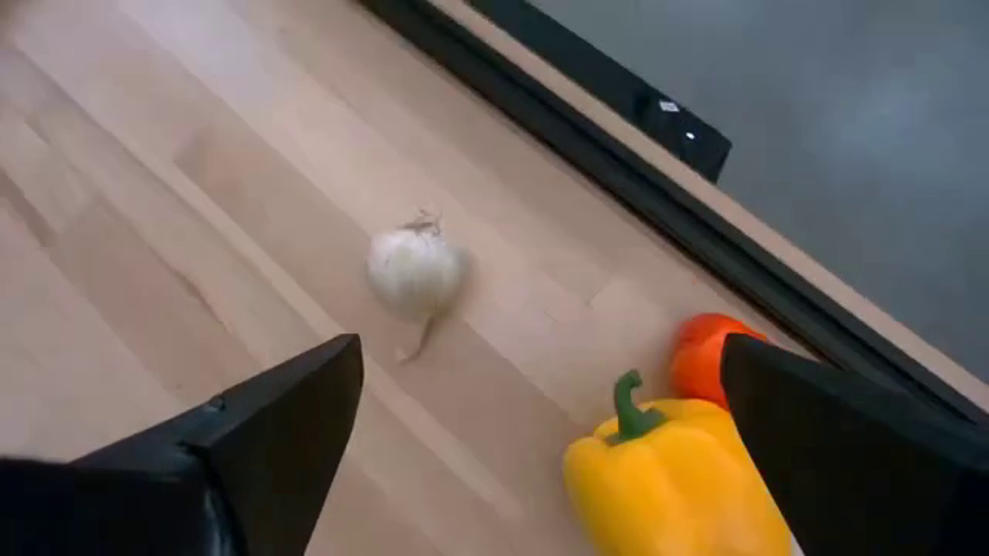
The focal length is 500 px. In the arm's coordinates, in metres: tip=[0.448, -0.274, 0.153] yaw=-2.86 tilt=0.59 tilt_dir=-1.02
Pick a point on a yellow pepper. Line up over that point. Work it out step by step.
Yellow pepper: at (672, 471)
Going straight down, the gripper lands at: (565, 378)
Error right in the image ≈ 0.040 m
Error up in the image ≈ -0.034 m
Image right, in the arm's axes = (cos(yaw), sin(yaw)) = (cos(-2.86), sin(-2.86)) = (-0.961, -0.278)
Image up, in the arm's axes = (-sin(yaw), cos(yaw)) = (0.278, -0.961)
Move = error right × image right + error up × image up = 0.040 × (-0.961, -0.278) + (-0.034) × (0.278, -0.961) = (-0.048, 0.022) m
Target = tip + move = (0.448, -0.274) + (-0.048, 0.022) = (0.400, -0.252) m
Length of the move = √((-0.048)² + 0.022²) = 0.053 m
Lined up already (within 0.02 m)? 0.053 ≥ 0.02, so no
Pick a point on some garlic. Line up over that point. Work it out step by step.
Garlic: at (414, 266)
Going straight down, the gripper lands at: (565, 378)
Error right in the image ≈ -0.065 m
Error up in the image ≈ 0.049 m
Image right, in the arm's axes = (cos(yaw), sin(yaw)) = (cos(-2.86), sin(-2.86)) = (-0.961, -0.278)
Image up, in the arm's axes = (-sin(yaw), cos(yaw)) = (0.278, -0.961)
Move = error right × image right + error up × image up = -0.065 × (-0.961, -0.278) + 0.049 × (0.278, -0.961) = (0.076, -0.029) m
Target = tip + move = (0.448, -0.274) + (0.076, -0.029) = (0.524, -0.303) m
Length of the move = √(0.076² + (-0.029)²) = 0.081 m
Lined up already (within 0.02 m)? 0.081 ≥ 0.02, so no
